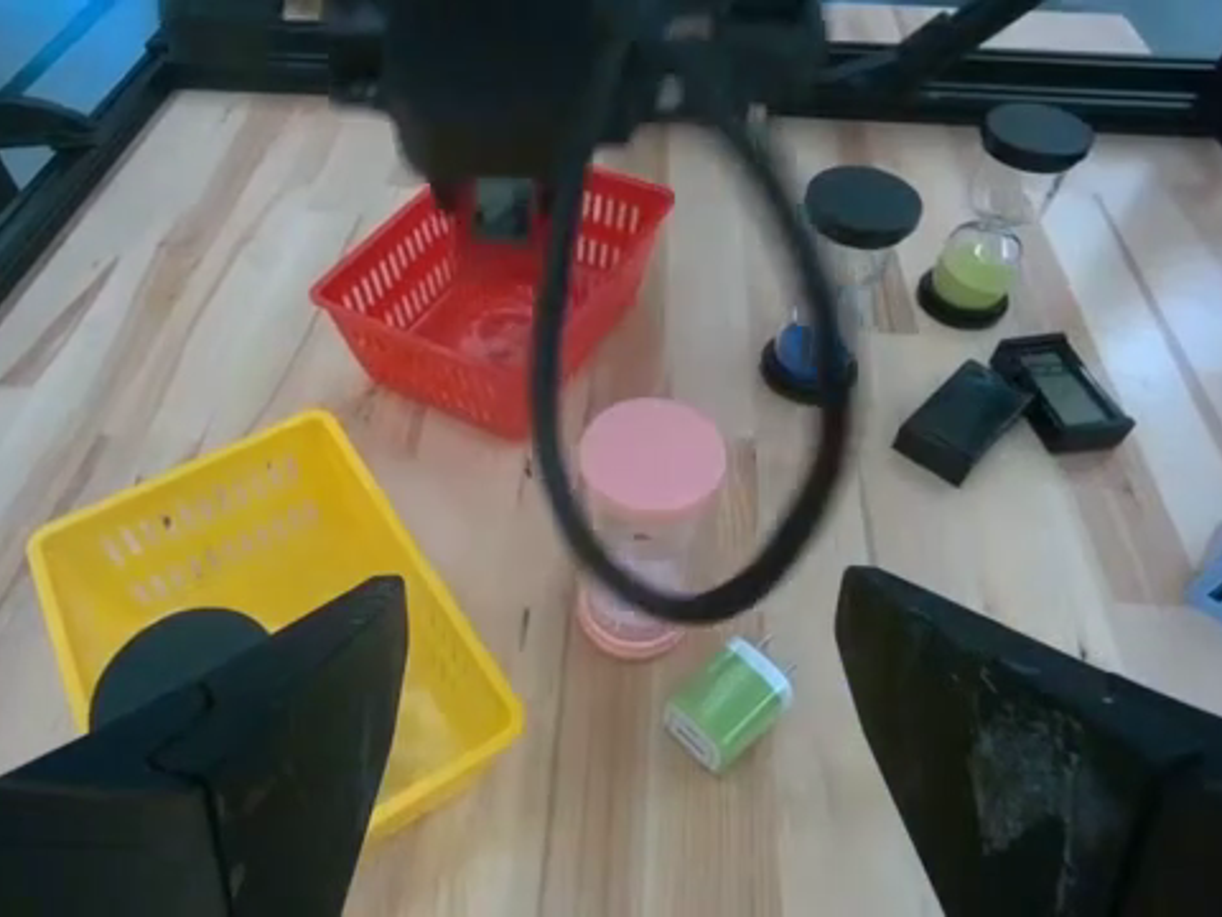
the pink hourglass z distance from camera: 247 millimetres
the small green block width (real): 29 millimetres
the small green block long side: 41 millimetres
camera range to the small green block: 275 millimetres
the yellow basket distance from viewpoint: 310 millimetres
